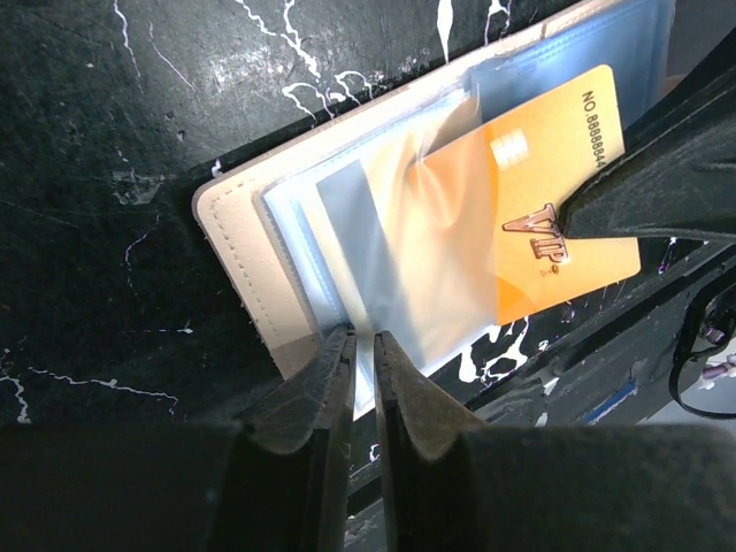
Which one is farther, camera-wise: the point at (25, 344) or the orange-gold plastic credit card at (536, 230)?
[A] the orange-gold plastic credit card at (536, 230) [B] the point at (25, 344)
A
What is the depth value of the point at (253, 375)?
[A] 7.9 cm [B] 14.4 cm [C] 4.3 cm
B
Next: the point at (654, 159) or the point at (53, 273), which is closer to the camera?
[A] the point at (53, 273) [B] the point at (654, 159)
A
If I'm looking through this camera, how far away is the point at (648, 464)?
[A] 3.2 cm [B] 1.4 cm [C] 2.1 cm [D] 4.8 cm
A
